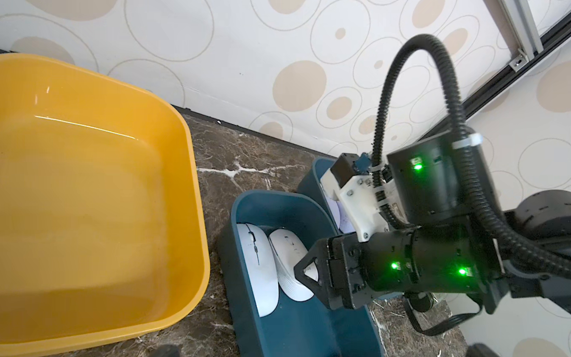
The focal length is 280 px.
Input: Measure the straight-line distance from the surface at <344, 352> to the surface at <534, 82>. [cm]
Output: The segment joining the surface at <344, 352> and the surface at <534, 82> has a length of 68.6 cm.
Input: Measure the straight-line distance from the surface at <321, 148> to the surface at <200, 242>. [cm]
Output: The segment joining the surface at <321, 148> and the surface at <200, 242> has a length of 46.4 cm.
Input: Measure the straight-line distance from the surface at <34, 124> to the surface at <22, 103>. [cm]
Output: The segment joining the surface at <34, 124> and the surface at <22, 103> has a length of 2.0 cm.
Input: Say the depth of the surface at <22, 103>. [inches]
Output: The camera is separated from the surface at <22, 103> by 11.9 in.
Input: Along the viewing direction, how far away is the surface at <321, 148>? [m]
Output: Measured from the camera, the surface at <321, 148> is 0.688 m away.
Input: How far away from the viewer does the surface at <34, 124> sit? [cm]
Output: The surface at <34, 124> lies at roughly 31.6 cm from the camera.
